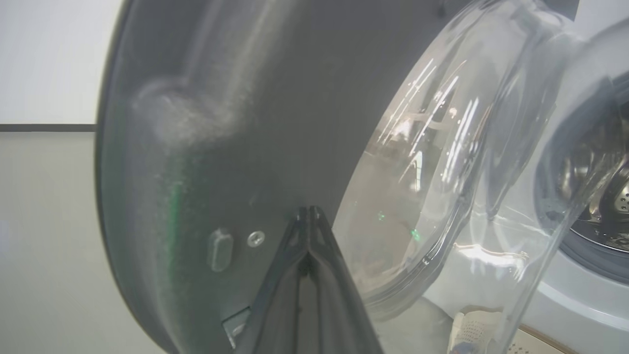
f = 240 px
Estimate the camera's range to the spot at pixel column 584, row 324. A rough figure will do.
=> Around 0.38m.
